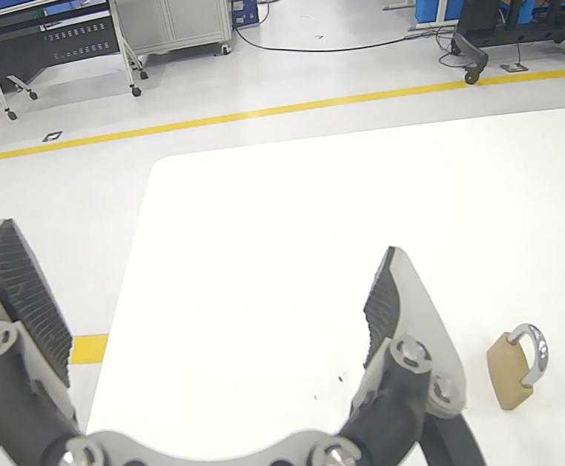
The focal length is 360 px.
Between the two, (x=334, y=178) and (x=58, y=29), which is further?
(x=58, y=29)

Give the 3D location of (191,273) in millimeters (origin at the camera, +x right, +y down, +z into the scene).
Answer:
(-95, 42, 367)

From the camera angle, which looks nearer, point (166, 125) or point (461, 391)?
point (461, 391)

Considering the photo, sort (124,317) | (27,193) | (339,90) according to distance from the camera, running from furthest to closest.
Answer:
1. (339,90)
2. (27,193)
3. (124,317)

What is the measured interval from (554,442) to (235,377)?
226 millimetres

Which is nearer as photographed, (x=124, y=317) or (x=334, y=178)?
(x=124, y=317)

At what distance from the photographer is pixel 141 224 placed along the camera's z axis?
42.1 cm

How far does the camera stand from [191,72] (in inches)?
112.40

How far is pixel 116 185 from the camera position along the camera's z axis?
1711mm

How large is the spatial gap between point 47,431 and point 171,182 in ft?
1.462

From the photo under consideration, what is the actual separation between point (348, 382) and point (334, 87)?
2372mm

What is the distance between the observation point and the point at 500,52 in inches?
99.24

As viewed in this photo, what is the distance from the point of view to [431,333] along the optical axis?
0.328 feet

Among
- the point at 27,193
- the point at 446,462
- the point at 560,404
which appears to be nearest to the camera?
the point at 446,462

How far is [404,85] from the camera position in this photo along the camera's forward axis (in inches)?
91.41

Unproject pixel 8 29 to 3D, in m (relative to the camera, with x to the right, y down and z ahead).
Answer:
(-2.053, -1.563, 2.296)

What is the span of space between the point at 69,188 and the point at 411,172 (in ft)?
5.928

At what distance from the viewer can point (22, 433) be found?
5.7 centimetres

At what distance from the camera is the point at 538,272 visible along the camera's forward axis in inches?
14.05

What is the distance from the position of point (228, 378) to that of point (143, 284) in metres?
0.139

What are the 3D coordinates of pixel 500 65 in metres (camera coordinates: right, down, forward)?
(1.334, -1.031, 2.363)

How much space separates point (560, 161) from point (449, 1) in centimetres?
320.4

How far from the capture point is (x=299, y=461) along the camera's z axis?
0.064 m
